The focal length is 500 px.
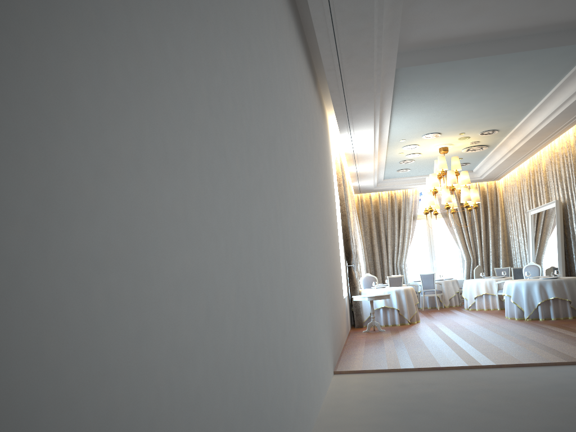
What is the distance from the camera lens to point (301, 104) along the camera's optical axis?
561 centimetres

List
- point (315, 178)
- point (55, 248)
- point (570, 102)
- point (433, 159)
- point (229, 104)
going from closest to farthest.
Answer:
point (55, 248), point (229, 104), point (315, 178), point (570, 102), point (433, 159)

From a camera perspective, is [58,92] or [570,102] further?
[570,102]

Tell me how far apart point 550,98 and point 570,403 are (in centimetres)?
678

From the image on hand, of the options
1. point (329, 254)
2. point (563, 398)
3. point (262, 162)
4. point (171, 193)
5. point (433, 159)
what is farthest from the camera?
point (433, 159)

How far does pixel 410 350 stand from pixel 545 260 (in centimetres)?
676

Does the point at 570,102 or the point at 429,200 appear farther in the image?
the point at 429,200

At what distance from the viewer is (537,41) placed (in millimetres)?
7348

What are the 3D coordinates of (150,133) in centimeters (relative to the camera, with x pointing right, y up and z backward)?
(-42, 25, -152)

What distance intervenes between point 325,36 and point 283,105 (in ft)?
6.86

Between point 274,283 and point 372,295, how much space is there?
7.92m

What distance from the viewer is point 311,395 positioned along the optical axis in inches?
171

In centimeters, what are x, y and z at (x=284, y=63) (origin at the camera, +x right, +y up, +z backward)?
(-3, 141, -460)

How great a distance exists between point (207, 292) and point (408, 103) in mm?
8171

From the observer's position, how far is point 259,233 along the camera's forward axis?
114 inches

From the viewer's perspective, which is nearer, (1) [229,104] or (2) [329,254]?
(1) [229,104]

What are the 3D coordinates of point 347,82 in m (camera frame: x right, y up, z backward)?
(0.88, 1.98, -7.38)

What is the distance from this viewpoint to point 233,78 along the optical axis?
2616 mm

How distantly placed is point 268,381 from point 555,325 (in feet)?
28.2

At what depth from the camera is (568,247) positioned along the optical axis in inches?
466

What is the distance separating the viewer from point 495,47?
24.4ft

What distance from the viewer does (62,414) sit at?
99 cm

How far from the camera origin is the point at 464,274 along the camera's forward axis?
16.9 metres
